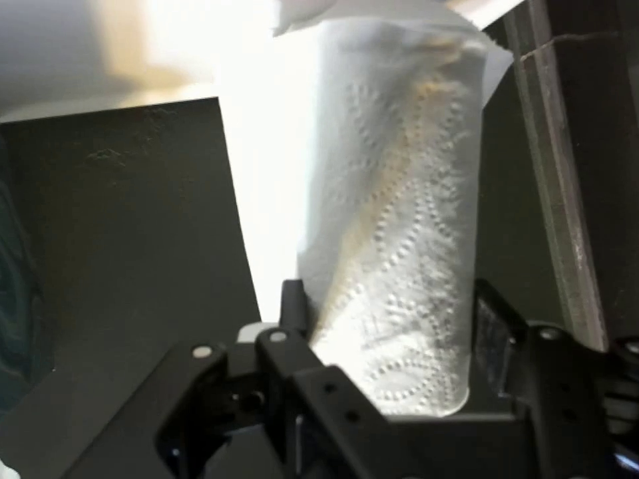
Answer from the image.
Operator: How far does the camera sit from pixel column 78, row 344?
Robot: 10.9 in
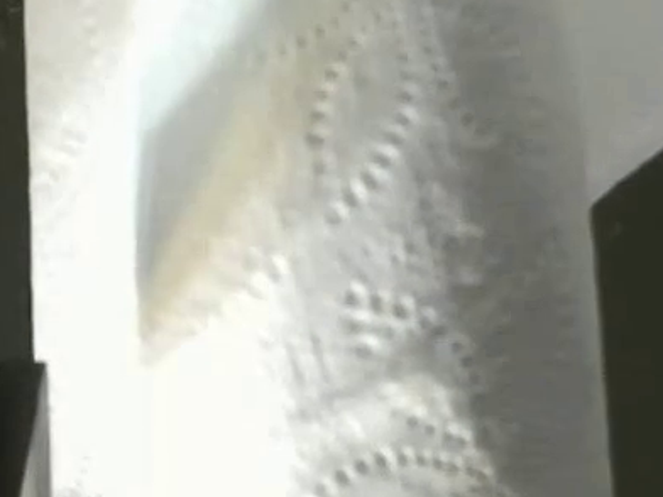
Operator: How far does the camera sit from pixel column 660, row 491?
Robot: 14.4 in
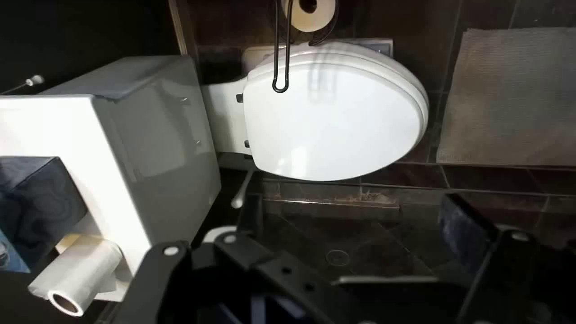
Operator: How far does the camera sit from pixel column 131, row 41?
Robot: 35.1 in
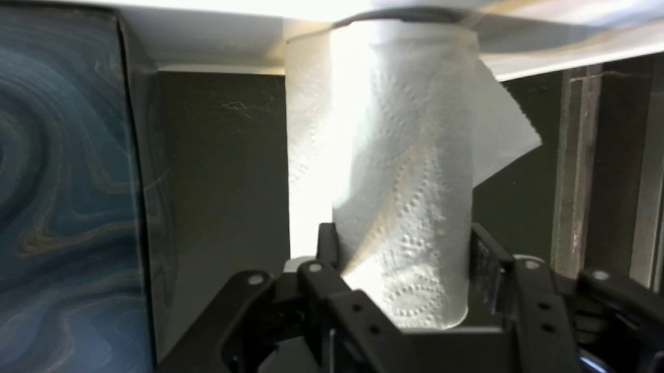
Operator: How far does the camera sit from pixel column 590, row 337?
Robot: 4.5 in
